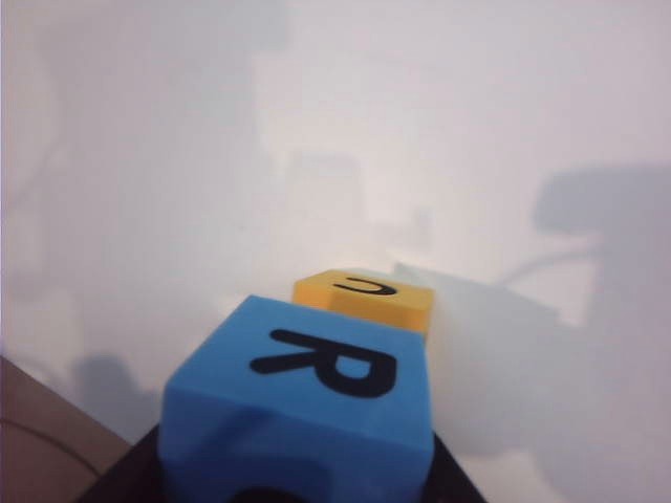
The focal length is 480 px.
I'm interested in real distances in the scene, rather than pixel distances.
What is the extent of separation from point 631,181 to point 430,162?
0.079m

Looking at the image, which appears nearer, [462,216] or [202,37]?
[462,216]

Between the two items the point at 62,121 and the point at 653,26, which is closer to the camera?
the point at 653,26

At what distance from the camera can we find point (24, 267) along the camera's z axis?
0.274 m

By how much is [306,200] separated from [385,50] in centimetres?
7.6

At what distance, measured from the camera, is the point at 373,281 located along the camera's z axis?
0.685 ft

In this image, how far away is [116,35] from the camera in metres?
0.249

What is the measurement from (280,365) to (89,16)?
24.5 cm

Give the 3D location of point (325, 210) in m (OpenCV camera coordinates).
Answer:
(-0.008, -0.019, 0.225)

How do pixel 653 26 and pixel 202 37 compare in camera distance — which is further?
pixel 202 37

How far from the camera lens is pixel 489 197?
8.07 inches

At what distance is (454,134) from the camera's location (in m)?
0.207

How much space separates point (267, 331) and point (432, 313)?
0.380 feet

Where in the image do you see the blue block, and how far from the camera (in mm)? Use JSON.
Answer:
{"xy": [303, 411], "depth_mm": 85}

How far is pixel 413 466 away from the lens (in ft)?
0.275

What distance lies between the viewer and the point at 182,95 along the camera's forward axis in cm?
24.1

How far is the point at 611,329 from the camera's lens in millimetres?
195

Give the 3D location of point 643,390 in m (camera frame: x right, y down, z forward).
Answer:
(0.122, 0.057, 0.194)

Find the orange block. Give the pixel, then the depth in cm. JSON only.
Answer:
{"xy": [365, 298], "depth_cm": 17.4}
